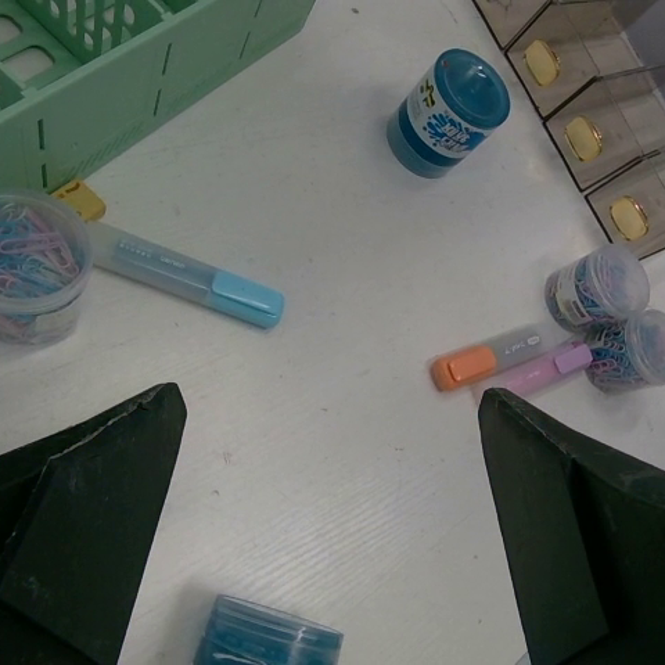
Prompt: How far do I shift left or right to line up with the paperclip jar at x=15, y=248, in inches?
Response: 5.8 in to the left

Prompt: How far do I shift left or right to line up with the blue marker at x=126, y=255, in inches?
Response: 4.6 in to the left

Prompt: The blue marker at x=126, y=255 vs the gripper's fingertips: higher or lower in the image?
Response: higher

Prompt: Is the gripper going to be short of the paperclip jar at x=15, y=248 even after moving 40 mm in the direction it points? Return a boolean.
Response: true

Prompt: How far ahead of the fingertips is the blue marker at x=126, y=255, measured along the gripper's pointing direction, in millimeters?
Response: approximately 141 mm

